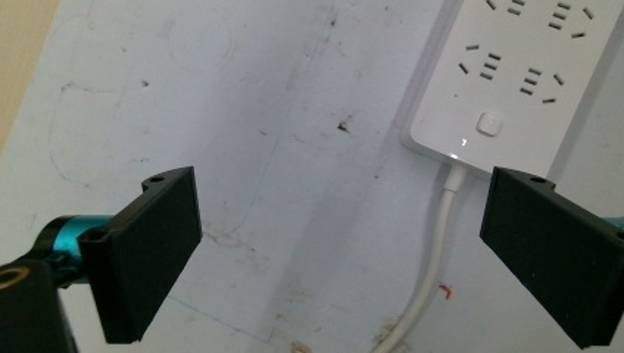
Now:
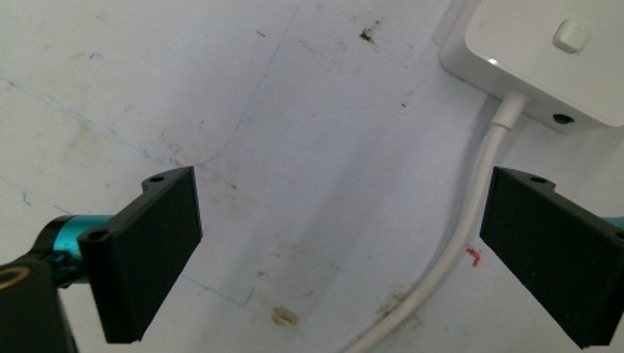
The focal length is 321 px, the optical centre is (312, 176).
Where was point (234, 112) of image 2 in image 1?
[248, 193]
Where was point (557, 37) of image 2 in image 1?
[478, 126]
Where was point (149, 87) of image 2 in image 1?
hidden
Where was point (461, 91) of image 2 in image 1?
[420, 162]
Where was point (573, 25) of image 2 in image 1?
[489, 117]
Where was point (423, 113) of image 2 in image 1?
[392, 182]
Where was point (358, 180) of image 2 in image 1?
[347, 237]
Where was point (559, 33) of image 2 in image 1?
[480, 123]
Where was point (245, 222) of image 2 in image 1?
[263, 276]
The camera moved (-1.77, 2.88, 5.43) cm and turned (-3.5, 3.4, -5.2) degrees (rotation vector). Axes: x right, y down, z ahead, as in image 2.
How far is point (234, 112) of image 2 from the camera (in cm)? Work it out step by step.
In image 1: (248, 193)
Lens distortion: small
Corrected for the turn = (248, 193) rotated by (3.5, -3.4, 5.2) degrees = (228, 167)
Disparity in y = 167 - 112 = 55 px
Pixels from centre = 167 - 176 = -9 px
Depth = (focal length * move down - pixels from centre * move ahead) / disparity = (321 * 2.88 - (-9) * 5.43) / 55 = (924.48 - (-48.87)) / 55 = 973.35 / 55 = 17.7 cm
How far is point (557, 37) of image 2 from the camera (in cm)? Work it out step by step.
In image 1: (478, 126)
Lens distortion: small
Corrected for the turn = (478, 126) rotated by (3.5, -3.4, 5.2) degrees = (461, 122)
Disparity in x = 461 - 557 = -96 px
Pixels from centre = 461 - 312 = 149 px
Depth = (focal length * move right - pixels from centre * move ahead) / disparity = (321 * (-1.77) - 149 * 5.43) / (-96) = (-568.17 - 809.07) / (-96) = -1377.24 / (-96) = 14.3 cm
